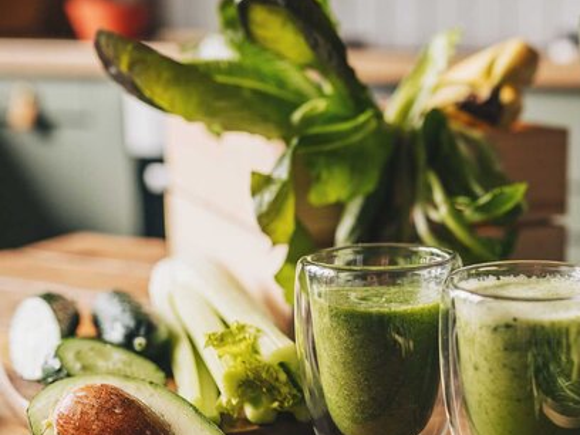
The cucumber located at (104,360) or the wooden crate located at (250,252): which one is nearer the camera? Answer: The cucumber.
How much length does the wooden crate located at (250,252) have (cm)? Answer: Approx. 30.0 centimeters.
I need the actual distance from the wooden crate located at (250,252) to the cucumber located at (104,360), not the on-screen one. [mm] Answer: Approx. 207 millimeters.
